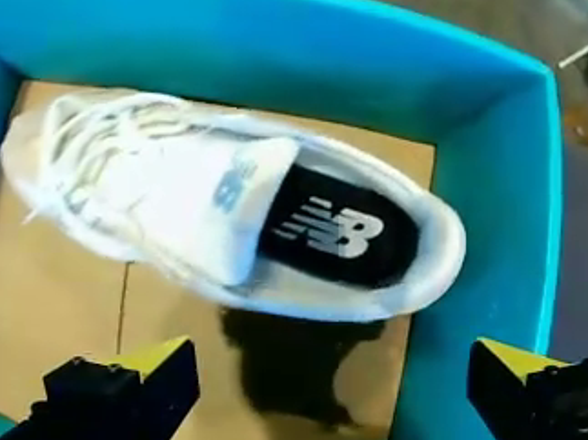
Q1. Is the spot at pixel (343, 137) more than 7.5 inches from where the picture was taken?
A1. Yep.

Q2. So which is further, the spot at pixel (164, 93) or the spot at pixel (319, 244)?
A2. The spot at pixel (164, 93).

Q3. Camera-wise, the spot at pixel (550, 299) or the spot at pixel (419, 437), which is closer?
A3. The spot at pixel (550, 299).

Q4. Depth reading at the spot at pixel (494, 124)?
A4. 7.7 inches.

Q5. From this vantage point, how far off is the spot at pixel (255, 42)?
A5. 7.1 inches.

